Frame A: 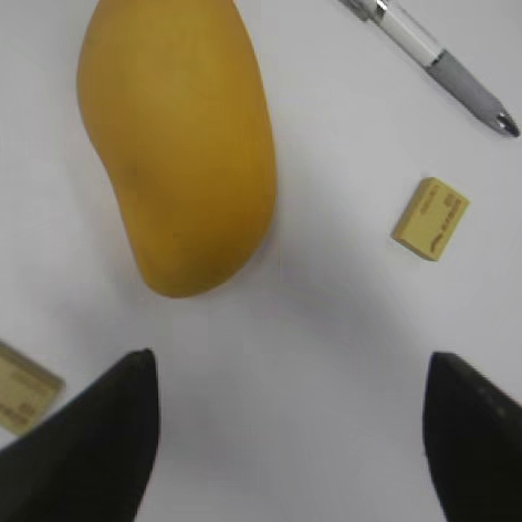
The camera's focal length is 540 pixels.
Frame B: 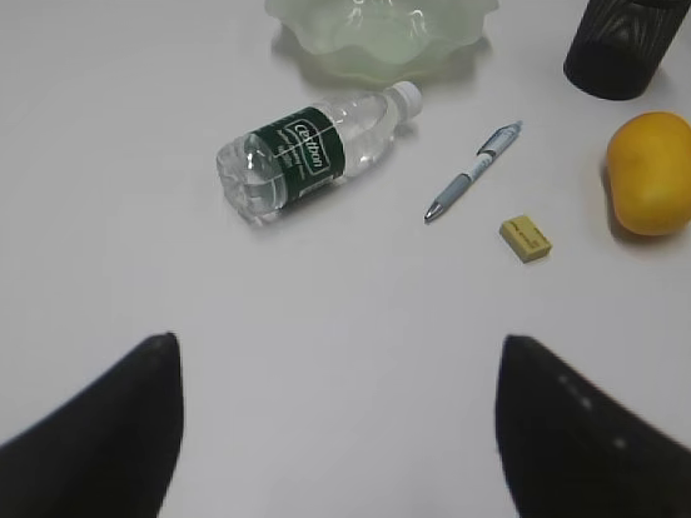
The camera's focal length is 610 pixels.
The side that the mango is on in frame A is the left.
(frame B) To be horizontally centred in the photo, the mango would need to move left.
